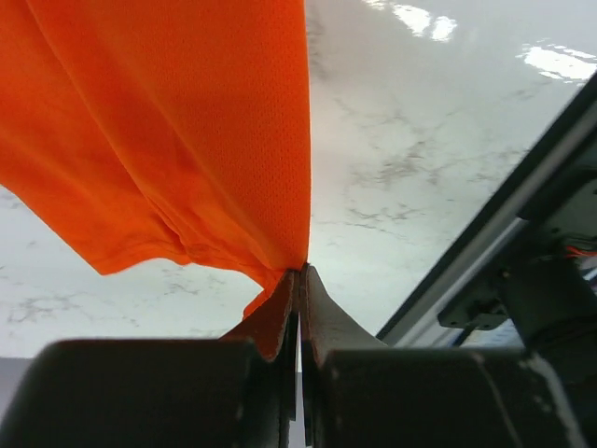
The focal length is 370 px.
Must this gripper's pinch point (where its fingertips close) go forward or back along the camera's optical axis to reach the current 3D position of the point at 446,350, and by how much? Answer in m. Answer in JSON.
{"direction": "back", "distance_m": 0.116}

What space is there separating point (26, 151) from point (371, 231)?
0.721 ft

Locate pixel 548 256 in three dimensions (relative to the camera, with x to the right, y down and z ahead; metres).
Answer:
(0.191, 0.024, 0.284)

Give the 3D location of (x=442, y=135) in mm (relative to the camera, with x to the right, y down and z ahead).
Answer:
(83, -54, 219)

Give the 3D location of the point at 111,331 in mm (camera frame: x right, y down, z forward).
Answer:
(-192, 106, 362)

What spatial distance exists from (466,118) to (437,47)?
49 mm

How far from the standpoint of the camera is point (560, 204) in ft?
0.845

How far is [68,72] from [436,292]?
0.324 m

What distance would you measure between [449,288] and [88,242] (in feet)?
0.981

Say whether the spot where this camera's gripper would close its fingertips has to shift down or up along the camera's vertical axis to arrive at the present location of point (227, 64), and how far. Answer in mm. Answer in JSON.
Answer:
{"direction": "up", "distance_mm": 85}

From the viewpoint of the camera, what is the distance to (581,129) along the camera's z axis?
0.223m

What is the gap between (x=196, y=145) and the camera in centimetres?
16.0

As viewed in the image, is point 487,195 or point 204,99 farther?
point 487,195

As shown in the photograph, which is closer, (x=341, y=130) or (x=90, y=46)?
(x=90, y=46)

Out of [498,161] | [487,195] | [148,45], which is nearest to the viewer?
[148,45]

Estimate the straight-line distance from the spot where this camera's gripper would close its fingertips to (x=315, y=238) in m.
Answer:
0.131

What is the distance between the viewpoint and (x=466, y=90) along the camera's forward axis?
0.650 feet

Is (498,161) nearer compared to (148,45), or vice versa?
(148,45)

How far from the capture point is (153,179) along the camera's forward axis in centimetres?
19.9

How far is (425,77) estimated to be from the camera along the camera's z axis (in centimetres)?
19.1

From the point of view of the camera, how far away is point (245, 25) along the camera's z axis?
0.144 metres

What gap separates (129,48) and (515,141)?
218 mm

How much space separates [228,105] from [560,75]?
7.02 inches

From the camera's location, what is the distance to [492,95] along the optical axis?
0.202 meters

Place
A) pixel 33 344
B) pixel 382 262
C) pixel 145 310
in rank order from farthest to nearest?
1. pixel 33 344
2. pixel 145 310
3. pixel 382 262

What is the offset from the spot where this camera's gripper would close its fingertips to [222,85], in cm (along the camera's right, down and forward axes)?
(-3.2, -7.7, 0.3)

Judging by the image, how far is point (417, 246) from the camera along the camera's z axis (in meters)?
0.295
